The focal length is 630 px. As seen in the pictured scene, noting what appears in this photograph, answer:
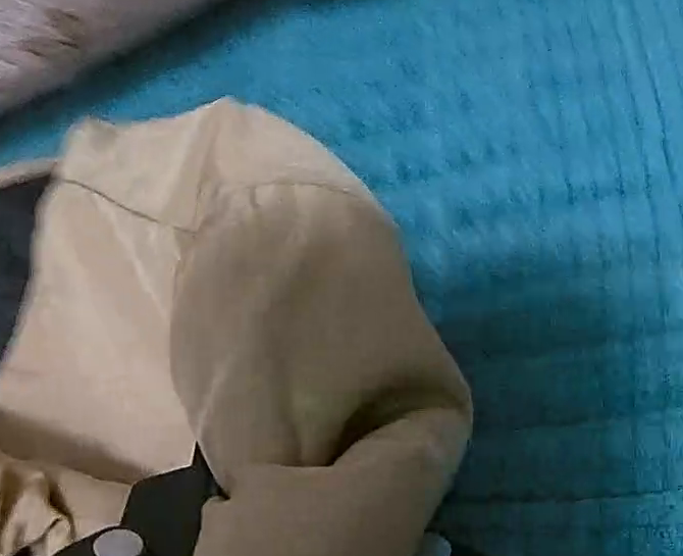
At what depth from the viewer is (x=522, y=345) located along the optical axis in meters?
0.139

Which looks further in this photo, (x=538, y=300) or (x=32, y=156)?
(x=32, y=156)

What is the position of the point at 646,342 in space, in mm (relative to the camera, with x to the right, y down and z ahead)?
(67, 14, 125)

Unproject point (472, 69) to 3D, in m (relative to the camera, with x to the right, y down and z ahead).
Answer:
(0.038, -0.059, 0.170)

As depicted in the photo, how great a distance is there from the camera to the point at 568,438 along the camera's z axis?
12.6 centimetres

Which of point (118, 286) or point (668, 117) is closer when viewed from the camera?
point (668, 117)

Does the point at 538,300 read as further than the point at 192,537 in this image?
Yes

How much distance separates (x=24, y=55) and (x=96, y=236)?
0.099 m

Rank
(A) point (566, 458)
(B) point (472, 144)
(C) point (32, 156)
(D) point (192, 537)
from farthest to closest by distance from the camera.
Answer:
(C) point (32, 156), (B) point (472, 144), (A) point (566, 458), (D) point (192, 537)

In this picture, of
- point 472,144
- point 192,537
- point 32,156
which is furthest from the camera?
point 32,156

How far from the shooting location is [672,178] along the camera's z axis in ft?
0.437

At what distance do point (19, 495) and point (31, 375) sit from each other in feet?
0.162

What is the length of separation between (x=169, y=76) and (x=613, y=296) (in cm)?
18.6

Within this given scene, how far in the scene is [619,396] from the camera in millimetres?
124

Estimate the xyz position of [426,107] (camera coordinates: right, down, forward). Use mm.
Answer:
(25, -48, 173)

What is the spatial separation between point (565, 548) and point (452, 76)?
12.7 cm

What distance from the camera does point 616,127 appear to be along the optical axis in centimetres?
14.4

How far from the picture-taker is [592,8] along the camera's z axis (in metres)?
0.158

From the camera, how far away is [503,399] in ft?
0.446

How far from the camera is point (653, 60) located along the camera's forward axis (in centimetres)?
14.5

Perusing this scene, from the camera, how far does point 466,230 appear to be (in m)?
0.154

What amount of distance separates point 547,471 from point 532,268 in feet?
0.153
